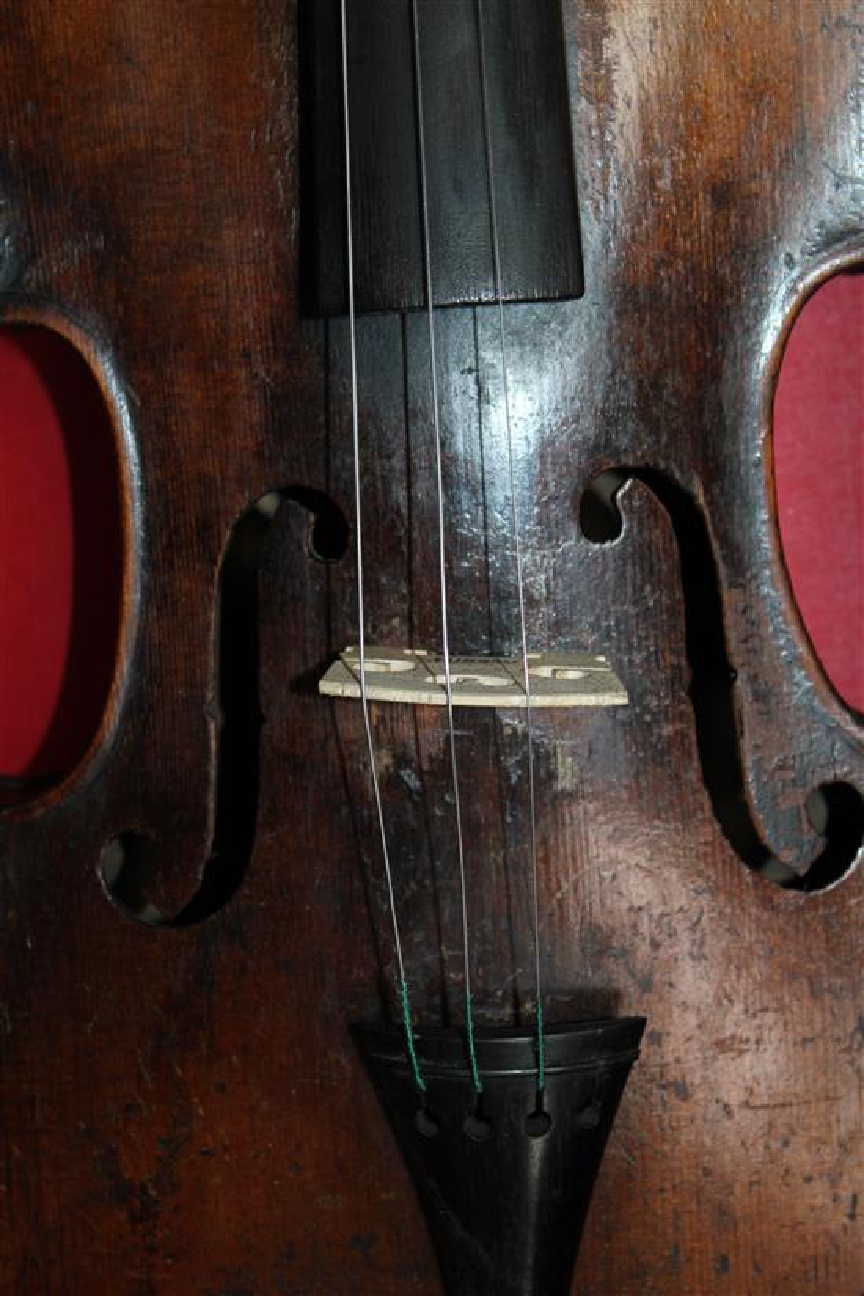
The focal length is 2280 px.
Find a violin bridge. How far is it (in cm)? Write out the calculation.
Location: (476, 679)
Endpoints: (325, 676), (624, 688)
Size in pixels = √((624 − 325)² + (688 − 676)²) = 299 px
Actual size ≈ 4.3 cm
Depth = focal length × actual size / size in pixels = 2280 × 4.3 / 299 = 32.8 cm
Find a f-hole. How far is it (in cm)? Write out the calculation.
Location: (230, 720)
Endpoints: (164, 924), (299, 487)
Size in pixels = √((299 − 164)² + (924 − 487)²) = 457 px
Actual size ≈ 7.0 cm
Depth = focal length × actual size / size in pixels = 2280 × 7.0 / 457 = 34.9 cm
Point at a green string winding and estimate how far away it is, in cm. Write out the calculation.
Location: (410, 1037)
Endpoints: (402, 979), (420, 1092)
Size in pixels = √((420 − 402)² + (1092 − 979)²) = 114 px
Actual size ≈ 1.6 cm
Depth = focal length × actual size / size in pixels = 2280 × 1.6 / 114 = 32.0 cm
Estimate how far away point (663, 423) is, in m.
0.344
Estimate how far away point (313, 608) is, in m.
0.344
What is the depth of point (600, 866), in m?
0.339
